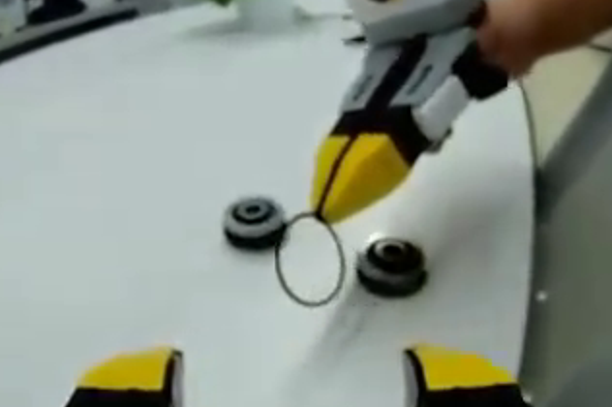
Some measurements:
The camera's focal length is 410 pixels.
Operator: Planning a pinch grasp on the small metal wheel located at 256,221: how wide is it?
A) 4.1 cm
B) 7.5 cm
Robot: A) 4.1 cm
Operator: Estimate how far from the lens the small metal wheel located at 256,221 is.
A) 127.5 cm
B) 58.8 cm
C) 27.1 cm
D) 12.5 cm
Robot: C) 27.1 cm
